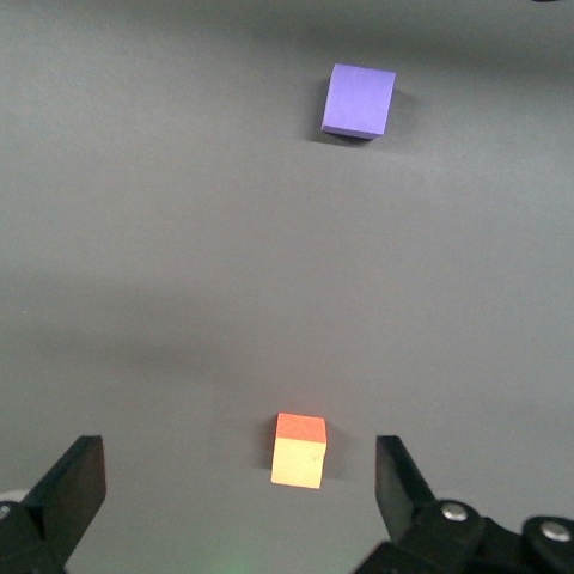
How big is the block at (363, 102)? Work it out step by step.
Actual span ≈ 6.2 cm
Edge pixels: (328, 96), (389, 107)
Apparent span = √((389 - 328)² + (107 - 96)²) = 62 px
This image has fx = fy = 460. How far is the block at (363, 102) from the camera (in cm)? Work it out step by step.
Depth = focal length · actual span / apparent span = 460 · 6.2 / 62 = 46.0 cm
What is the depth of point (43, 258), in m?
0.583
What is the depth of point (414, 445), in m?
0.601
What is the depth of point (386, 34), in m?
0.497
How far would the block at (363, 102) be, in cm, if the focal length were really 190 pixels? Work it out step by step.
Depth = focal length · actual span / apparent span = 190 · 6.2 / 62 = 19.0 cm
